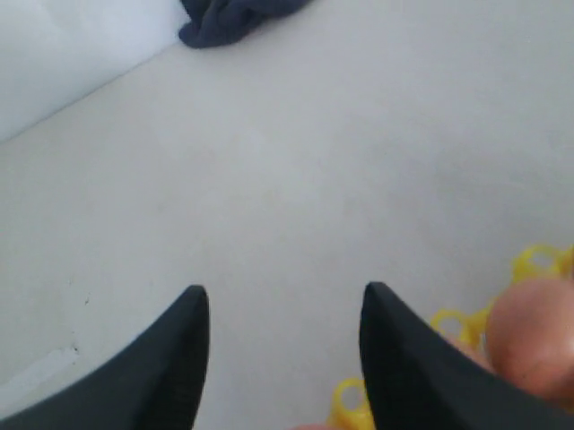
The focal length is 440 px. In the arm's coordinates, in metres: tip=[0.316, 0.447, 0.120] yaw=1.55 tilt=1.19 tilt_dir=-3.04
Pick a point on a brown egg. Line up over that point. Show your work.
Brown egg: pixel (531, 318)
Spot straight below the gripper: (338, 421)
Error right in the picture: about 0.075 m
Error up in the picture: about 0.019 m
Picture right, in the arm's axes = (cos(yaw), sin(yaw)) = (cos(1.55), sin(1.55)) = (0.021, 1.000)
Picture up, in the arm's axes = (-sin(yaw), cos(yaw)) = (-1.000, 0.021)
Move = error right * picture right + error up * picture up = 0.075 * (0.021, 1.000) + 0.019 * (-1.000, 0.021) = (-0.017, 0.075) m
Goal = tip + move = (0.316, 0.447) + (-0.017, 0.075) = (0.299, 0.522) m
Length of the move = sqrt((-0.017)^2 + 0.075^2) = 0.077 m
Lined up already (within 0.02 m)? 0.077 >= 0.02, so no
